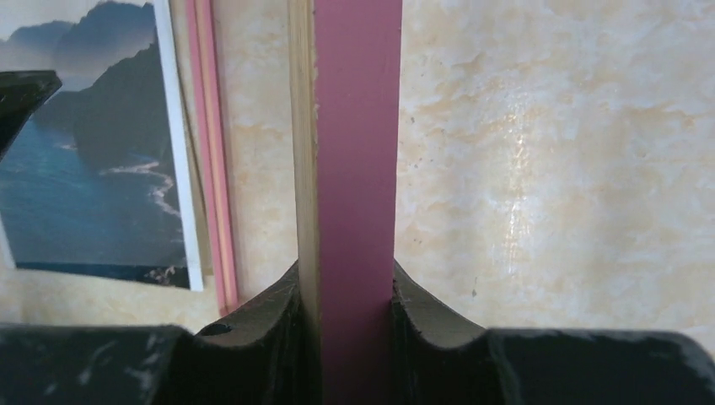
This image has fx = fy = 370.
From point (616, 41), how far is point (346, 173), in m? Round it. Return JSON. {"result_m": 0.32}
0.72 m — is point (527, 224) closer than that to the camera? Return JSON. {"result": true}
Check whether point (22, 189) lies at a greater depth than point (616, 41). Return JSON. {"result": true}
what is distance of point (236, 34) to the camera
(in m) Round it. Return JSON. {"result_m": 0.34}
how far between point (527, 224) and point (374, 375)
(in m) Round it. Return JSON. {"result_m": 0.29}
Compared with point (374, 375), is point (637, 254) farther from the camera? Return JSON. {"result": true}
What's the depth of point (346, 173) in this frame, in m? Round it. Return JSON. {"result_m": 0.08}
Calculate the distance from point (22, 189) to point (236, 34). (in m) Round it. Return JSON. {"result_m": 0.34}
